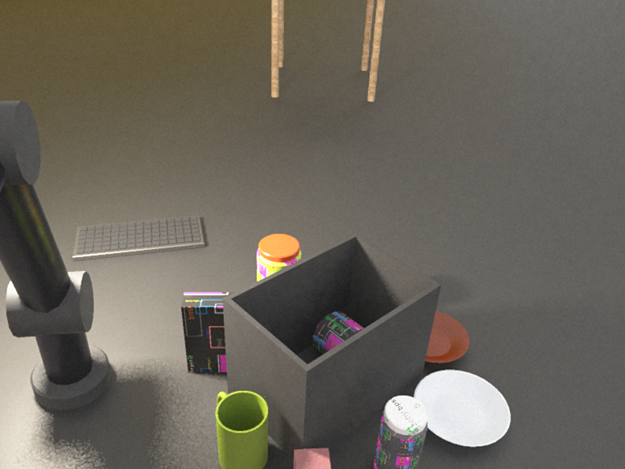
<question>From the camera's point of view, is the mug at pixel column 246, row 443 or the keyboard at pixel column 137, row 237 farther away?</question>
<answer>keyboard</answer>
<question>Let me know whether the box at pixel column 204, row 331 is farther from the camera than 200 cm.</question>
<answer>No.</answer>
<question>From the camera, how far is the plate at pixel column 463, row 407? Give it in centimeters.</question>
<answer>102.2</answer>
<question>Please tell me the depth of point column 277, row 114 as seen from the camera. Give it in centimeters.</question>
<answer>212.2</answer>
